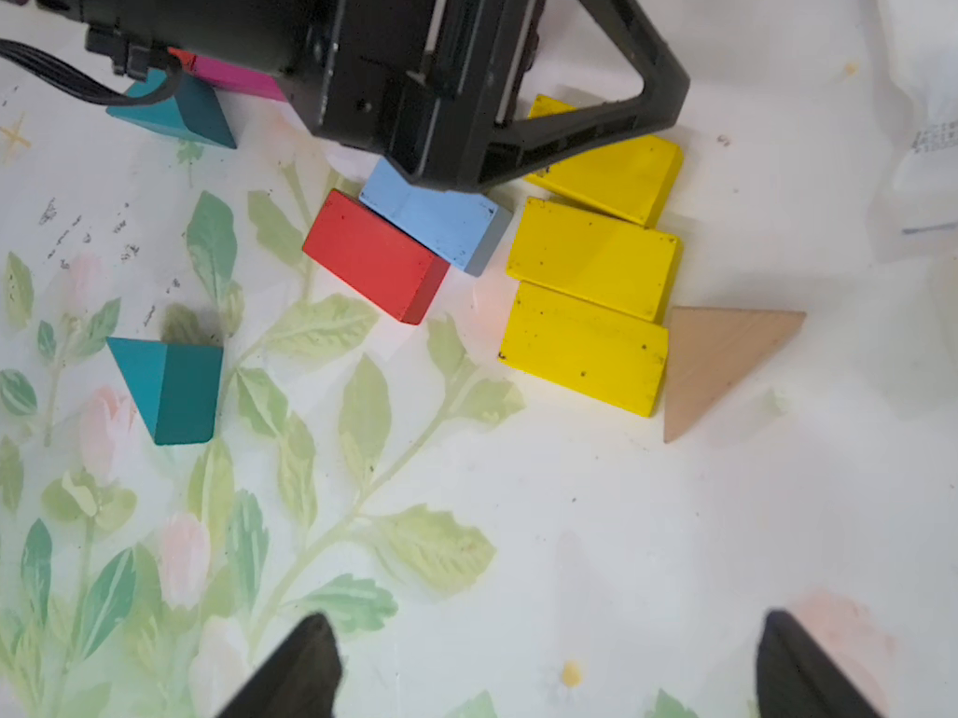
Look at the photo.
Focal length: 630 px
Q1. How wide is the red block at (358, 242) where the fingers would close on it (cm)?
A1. Roughly 3.0 cm

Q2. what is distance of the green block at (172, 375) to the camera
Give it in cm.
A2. Roughly 27.4 cm

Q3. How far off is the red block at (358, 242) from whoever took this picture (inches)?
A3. Roughly 10.5 in

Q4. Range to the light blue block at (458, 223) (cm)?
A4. Roughly 25.1 cm

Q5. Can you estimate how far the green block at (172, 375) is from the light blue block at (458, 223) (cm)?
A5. Roughly 14.4 cm

